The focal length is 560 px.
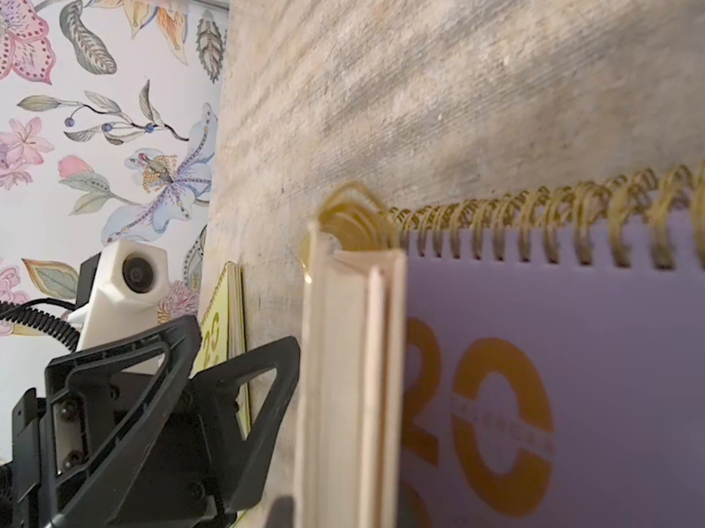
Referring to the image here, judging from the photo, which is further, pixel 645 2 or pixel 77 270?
pixel 77 270

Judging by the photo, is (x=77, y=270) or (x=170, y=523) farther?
(x=77, y=270)

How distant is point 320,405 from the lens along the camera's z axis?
0.073 m

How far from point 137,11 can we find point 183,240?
0.319 metres

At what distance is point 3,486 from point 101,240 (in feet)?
1.765

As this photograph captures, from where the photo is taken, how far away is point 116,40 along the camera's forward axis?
0.761 metres

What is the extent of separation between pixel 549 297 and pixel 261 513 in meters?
0.360

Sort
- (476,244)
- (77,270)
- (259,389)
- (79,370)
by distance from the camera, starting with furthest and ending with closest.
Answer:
(77,270)
(259,389)
(79,370)
(476,244)

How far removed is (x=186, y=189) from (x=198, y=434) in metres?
0.572

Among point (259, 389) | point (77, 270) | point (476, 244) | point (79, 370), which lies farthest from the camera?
point (77, 270)

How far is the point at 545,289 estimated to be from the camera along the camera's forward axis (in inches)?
4.85

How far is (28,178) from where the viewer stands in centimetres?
70.6

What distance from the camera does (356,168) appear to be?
0.342 meters

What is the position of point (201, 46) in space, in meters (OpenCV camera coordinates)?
(-0.231, -0.309, 0.813)

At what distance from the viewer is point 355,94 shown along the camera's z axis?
13.89 inches

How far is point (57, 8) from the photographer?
0.728m

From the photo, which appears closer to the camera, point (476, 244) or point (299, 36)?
point (476, 244)

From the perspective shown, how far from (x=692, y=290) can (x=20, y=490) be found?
0.243 meters

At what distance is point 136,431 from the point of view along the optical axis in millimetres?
202

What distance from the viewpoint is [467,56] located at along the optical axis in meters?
0.248

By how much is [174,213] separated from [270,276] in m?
0.372

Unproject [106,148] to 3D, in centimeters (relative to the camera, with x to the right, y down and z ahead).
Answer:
(-34.4, -15.2, 75.0)

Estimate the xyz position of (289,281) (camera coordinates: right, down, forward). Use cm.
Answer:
(-5.0, 1.1, 42.8)
